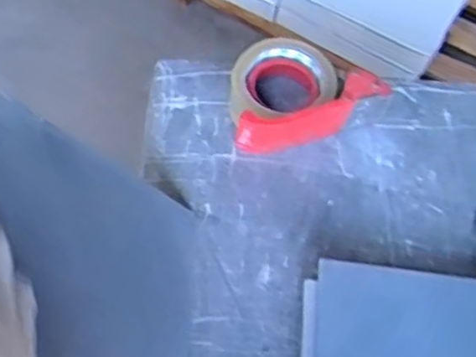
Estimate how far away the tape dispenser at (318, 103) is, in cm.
64.3
